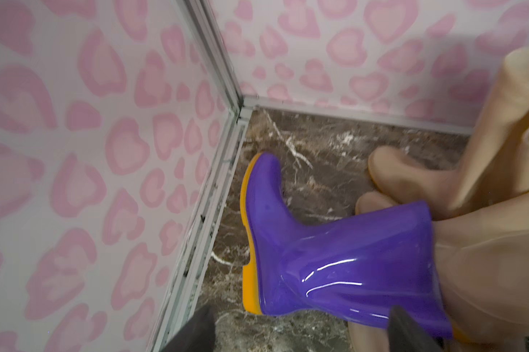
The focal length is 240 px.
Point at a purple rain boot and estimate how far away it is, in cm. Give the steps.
Location: (352, 267)
Edges: (247, 231), (432, 255)
Size in pixels = sqrt((432 - 247)^2 + (255 - 231)^2) = 187 px
Real size ≈ 26.0 cm
Distance = focal length * real size / size in pixels = 240 * 26.0 / 187 = 33.4 cm
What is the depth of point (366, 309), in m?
0.302
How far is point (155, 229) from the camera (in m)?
0.403
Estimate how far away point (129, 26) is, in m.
0.296
